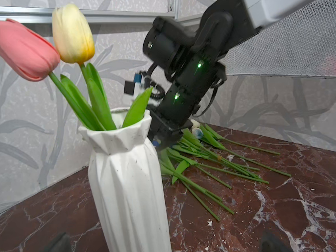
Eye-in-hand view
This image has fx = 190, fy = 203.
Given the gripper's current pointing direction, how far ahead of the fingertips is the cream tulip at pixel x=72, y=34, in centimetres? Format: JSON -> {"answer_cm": 11.4}
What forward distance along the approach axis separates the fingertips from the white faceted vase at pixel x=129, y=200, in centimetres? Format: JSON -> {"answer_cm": 8.1}
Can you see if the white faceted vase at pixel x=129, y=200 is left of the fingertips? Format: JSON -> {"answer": true}
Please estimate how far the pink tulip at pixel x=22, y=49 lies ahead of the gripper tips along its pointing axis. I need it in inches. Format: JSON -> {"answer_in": 3.5}
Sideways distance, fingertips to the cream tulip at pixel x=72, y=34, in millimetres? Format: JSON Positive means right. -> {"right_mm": -74}
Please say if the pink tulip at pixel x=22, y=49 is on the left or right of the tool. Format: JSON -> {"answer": "left"}
